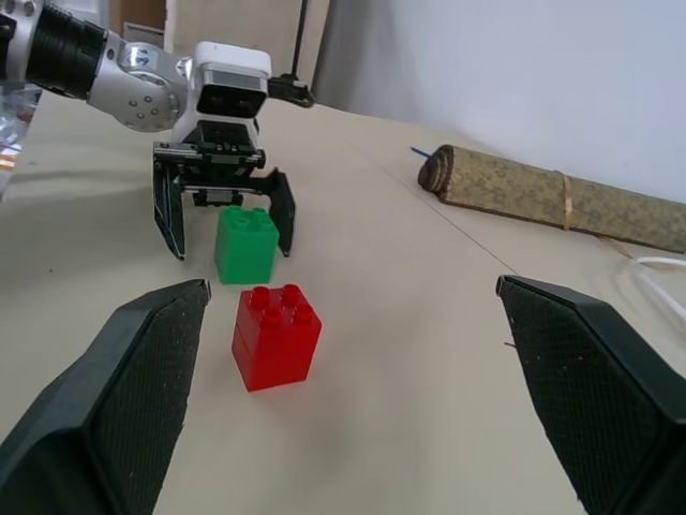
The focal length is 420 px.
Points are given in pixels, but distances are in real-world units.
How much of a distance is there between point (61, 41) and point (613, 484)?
1.179 feet

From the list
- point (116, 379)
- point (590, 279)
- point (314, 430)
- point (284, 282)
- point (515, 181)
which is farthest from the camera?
point (515, 181)

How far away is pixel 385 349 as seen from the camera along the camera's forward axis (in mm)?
250

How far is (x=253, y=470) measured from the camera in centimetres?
16.6

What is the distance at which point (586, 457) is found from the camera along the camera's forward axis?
0.069m

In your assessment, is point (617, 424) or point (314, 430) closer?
point (617, 424)

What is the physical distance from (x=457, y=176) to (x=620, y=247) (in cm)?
23.0

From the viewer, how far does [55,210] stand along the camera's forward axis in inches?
11.22

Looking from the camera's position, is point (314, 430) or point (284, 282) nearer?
point (314, 430)

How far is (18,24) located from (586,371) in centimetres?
35.3

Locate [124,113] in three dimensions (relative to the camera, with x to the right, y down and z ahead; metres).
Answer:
(-0.162, -0.109, 0.320)

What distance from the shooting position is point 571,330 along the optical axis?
0.073 meters

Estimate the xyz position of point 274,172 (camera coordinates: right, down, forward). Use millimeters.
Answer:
(-48, -65, 324)

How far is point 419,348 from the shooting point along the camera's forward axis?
0.845ft

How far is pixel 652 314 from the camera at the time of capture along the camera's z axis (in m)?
0.376

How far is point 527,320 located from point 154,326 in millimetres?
74

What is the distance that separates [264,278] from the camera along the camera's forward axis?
0.909ft

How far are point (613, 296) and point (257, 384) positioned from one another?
35.1 cm

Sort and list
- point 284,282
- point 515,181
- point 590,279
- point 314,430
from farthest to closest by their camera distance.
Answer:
1. point 515,181
2. point 590,279
3. point 284,282
4. point 314,430

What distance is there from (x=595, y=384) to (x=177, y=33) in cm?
125.6

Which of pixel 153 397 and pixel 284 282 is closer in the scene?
pixel 153 397

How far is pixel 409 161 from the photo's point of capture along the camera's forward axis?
0.634 meters

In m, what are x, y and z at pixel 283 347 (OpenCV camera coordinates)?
(-0.025, 0.042, 0.195)
